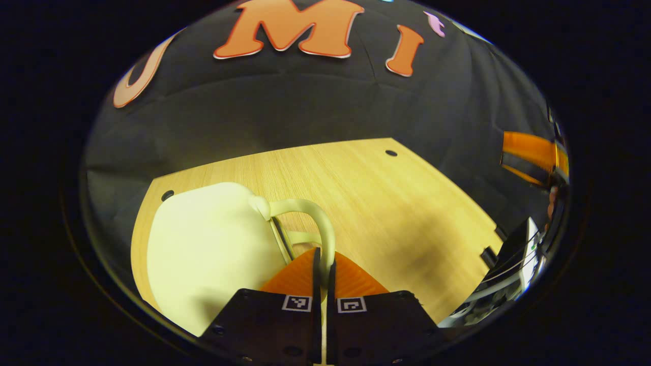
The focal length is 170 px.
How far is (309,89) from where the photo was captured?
420mm

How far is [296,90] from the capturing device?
40.8cm

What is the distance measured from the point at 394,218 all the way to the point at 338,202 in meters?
0.160

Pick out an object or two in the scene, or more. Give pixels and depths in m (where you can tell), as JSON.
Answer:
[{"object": "cream suitcase", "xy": [210, 248]}, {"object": "wooden desk", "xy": [391, 204], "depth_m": 0.432}]

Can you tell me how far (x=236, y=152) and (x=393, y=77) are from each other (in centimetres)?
67.5

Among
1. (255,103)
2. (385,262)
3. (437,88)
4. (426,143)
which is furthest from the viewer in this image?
(426,143)

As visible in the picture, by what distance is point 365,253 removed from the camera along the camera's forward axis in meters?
0.312

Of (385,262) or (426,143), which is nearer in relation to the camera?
(385,262)

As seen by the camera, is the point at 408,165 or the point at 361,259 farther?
the point at 408,165

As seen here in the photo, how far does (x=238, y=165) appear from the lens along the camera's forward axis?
1.724 ft

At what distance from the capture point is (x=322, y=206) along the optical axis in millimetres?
411

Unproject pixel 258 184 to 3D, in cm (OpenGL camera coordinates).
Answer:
(-20.0, 0.3, -46.2)

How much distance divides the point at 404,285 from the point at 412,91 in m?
0.803

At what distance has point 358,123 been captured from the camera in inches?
23.66

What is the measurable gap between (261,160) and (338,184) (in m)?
0.300

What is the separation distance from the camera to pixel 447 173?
0.871 metres

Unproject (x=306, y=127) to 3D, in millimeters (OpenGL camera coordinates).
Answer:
(-64, 232, -540)

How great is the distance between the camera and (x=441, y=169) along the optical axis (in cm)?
90.8
